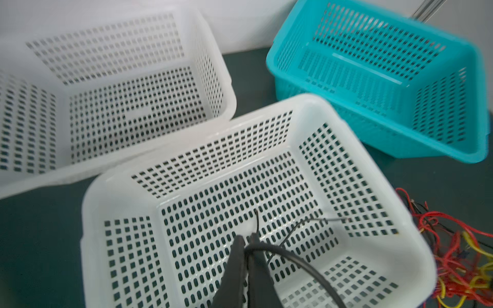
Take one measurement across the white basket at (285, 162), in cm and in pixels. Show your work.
True size: about 37.9 cm
Edge pixels: (83, 201), (401, 201)
Apparent size = 401 - 83 = 318 px
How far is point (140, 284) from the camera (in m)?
0.211
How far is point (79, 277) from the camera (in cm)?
25.6
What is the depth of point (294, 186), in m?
0.316
